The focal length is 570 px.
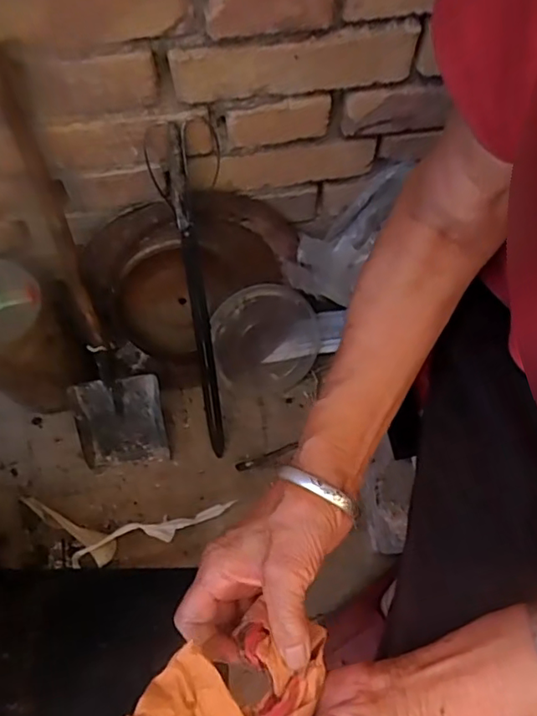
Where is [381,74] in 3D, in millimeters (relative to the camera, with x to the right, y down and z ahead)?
(111, -266, 600)

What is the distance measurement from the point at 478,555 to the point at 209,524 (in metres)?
0.486

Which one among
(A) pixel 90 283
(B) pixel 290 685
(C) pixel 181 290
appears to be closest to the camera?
(B) pixel 290 685

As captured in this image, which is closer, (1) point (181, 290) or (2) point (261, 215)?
(2) point (261, 215)

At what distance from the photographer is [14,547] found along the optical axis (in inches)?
27.81

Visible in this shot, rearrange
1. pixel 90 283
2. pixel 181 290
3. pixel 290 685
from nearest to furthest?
1. pixel 290 685
2. pixel 90 283
3. pixel 181 290

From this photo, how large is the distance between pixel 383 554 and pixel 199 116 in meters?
0.552

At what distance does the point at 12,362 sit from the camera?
2.222ft

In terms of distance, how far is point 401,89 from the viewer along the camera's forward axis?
0.616 meters

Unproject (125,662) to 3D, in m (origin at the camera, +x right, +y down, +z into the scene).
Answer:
(-0.128, 0.275, 0.471)

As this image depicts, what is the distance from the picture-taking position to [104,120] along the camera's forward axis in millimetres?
596

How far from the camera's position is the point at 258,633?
31.6cm

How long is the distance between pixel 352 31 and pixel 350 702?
547 millimetres

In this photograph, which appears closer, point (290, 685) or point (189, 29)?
point (290, 685)

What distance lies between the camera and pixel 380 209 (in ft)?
2.295

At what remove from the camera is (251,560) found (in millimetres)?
322

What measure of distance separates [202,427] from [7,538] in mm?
303

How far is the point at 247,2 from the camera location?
0.518 m

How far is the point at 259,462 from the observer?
783mm

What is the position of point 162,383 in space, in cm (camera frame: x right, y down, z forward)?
(-15.6, 4.8, 84.6)

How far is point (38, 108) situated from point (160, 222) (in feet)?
0.554

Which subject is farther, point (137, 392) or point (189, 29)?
point (137, 392)

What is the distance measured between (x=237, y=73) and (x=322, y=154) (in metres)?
0.142
